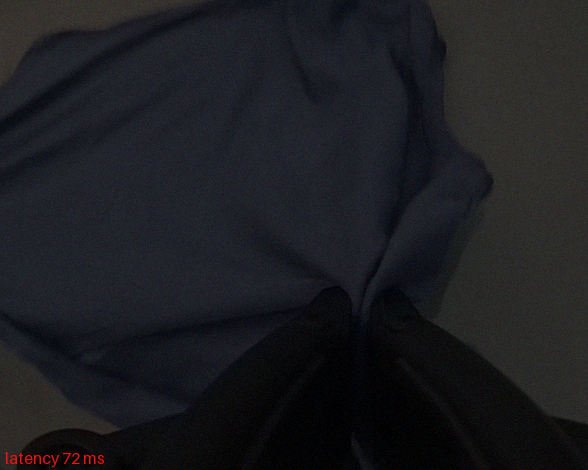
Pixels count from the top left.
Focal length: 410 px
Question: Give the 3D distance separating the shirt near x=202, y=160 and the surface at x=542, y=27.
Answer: 39.1 cm.

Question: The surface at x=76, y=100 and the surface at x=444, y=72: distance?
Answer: 43.1 cm.

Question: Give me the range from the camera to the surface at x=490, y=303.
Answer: 24.3 cm.

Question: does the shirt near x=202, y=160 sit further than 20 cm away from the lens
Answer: Yes.

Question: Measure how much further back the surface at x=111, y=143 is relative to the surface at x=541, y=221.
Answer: 14.0 cm.

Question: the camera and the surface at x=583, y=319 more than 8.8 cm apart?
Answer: Yes.

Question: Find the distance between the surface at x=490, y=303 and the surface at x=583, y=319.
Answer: 6.3 cm.

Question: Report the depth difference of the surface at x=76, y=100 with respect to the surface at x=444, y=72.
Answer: 10.0 cm.

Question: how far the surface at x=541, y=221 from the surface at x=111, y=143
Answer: 39.9 cm.

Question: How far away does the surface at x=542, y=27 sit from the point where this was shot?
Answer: 35.8 cm.

